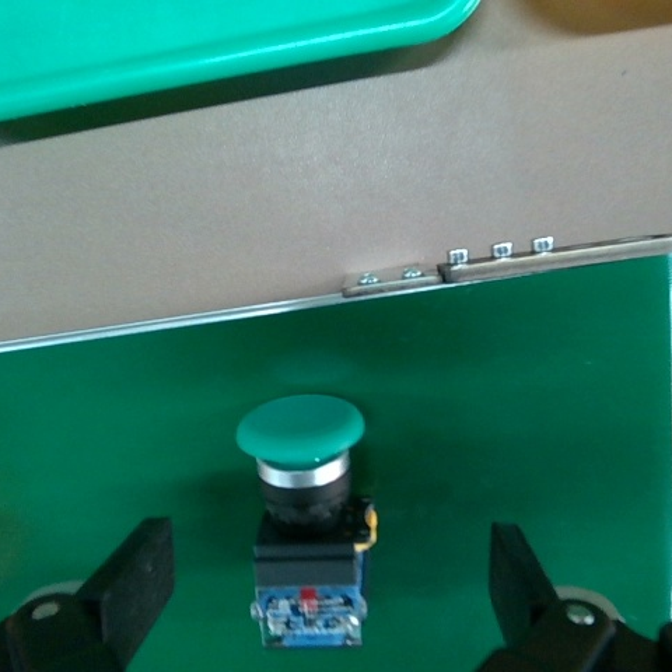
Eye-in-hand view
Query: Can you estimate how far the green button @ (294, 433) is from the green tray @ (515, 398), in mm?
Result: Approximately 75 mm
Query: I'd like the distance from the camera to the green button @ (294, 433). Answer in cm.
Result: Approximately 17.5 cm
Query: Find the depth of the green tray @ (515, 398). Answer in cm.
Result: Approximately 18.4 cm
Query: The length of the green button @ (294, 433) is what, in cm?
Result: Approximately 4.2 cm
